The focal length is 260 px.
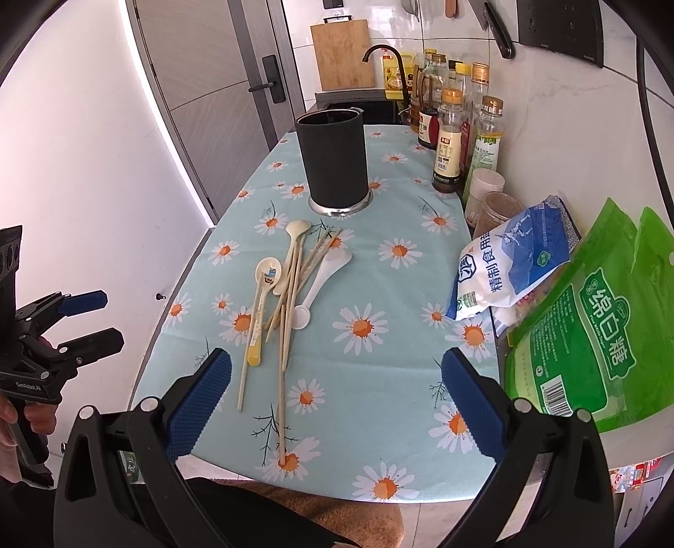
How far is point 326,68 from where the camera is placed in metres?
0.897

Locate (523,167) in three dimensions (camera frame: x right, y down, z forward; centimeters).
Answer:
(27.2, -16.1, 27.3)

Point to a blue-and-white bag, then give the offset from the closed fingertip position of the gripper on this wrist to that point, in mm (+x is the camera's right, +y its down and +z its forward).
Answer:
(512, 264), offset (195, -53, 106)

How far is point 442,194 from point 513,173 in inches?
6.08

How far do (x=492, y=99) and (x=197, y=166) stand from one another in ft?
5.688

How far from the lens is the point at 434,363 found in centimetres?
25.8

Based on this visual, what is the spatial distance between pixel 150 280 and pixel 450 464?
5.638 ft

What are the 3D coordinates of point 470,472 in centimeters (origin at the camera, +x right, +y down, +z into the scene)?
(13.5, 19.0, 17.5)

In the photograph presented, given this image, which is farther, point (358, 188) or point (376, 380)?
point (358, 188)

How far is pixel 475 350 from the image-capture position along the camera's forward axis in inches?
10.09

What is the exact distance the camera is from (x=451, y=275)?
32.6 centimetres

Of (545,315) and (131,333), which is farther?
(131,333)

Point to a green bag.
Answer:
[590, 333]

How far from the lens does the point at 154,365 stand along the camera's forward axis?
297 mm

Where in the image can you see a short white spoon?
[322,276]

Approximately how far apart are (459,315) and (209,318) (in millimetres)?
333

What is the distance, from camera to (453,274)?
0.326 m

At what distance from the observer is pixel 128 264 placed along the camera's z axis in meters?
1.144

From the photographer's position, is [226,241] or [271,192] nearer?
[226,241]

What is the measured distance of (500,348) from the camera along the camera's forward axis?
25.3cm
